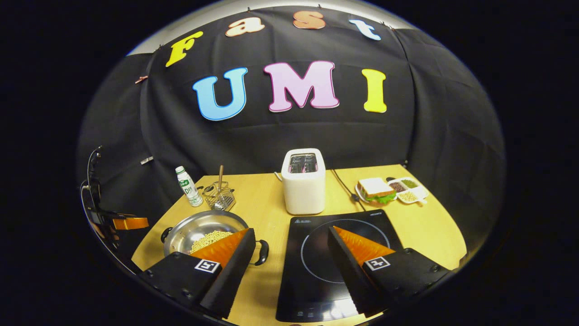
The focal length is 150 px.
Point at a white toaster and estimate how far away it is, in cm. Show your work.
Location: (302, 166)
Endpoints: (282, 181), (325, 181)
Size in pixels = 325 - 282 = 43 px
Real size ≈ 11.9 cm
Distance from the camera = focal length * real size / size in pixels = 150 * 11.9 / 43 = 41.5 cm
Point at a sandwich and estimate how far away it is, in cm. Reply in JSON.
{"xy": [374, 189], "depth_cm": 44.7}
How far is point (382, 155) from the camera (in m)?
0.815
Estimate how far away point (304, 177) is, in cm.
39.3
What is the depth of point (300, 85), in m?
0.637
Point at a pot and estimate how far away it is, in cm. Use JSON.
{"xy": [210, 221], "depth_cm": 38.4}
